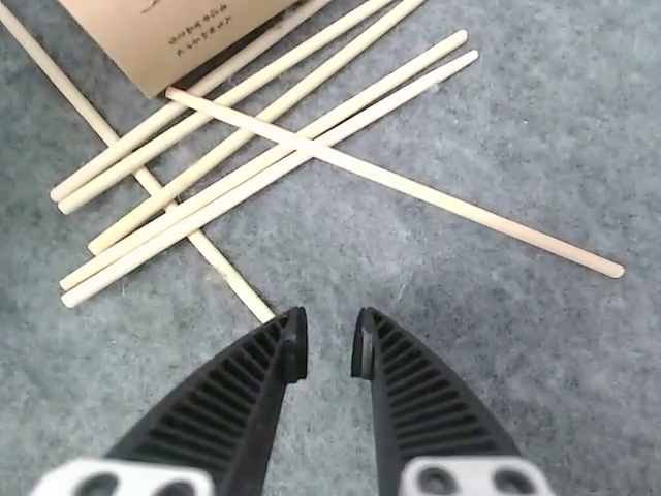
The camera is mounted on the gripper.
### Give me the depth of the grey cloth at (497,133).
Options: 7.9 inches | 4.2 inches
7.9 inches

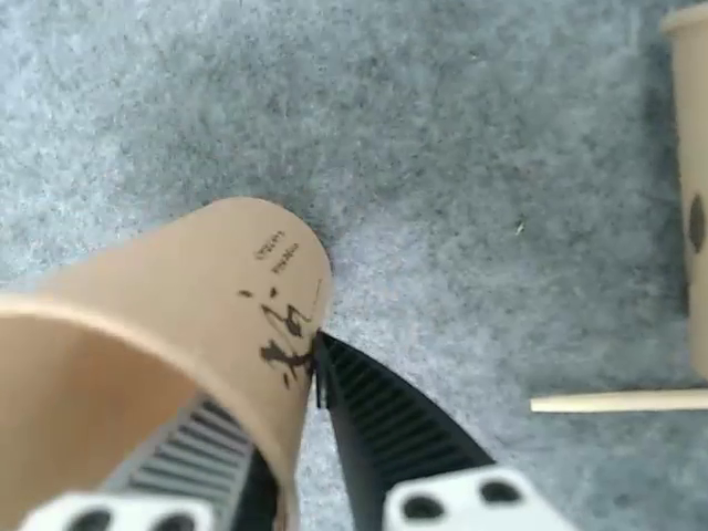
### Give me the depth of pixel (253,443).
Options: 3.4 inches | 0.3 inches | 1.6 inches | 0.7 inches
3.4 inches

